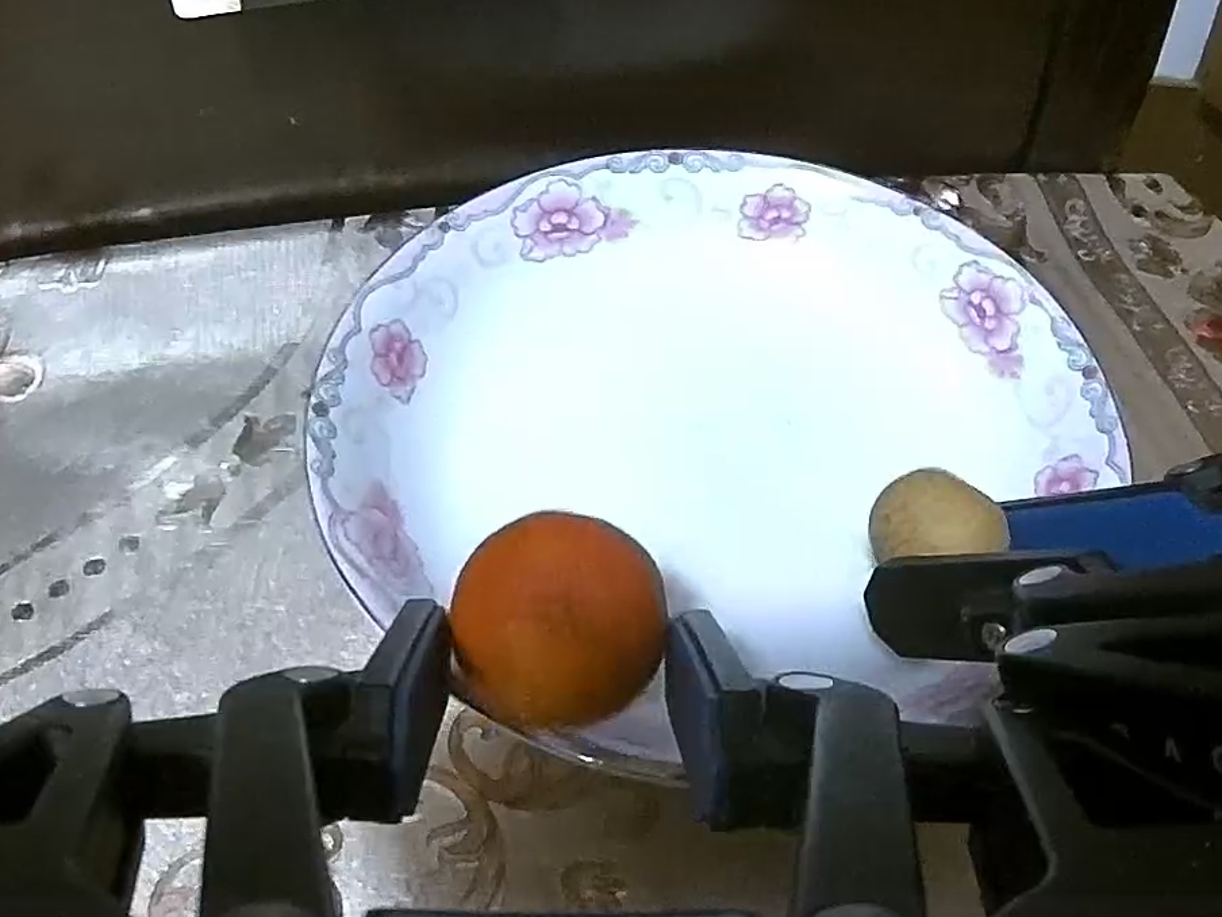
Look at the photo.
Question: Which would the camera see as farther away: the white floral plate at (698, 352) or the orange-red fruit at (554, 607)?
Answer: The white floral plate is the more distant one.

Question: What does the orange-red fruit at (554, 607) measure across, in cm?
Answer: Maybe 3.1 centimeters.

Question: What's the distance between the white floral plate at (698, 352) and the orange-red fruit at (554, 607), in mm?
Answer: approx 132 millimeters

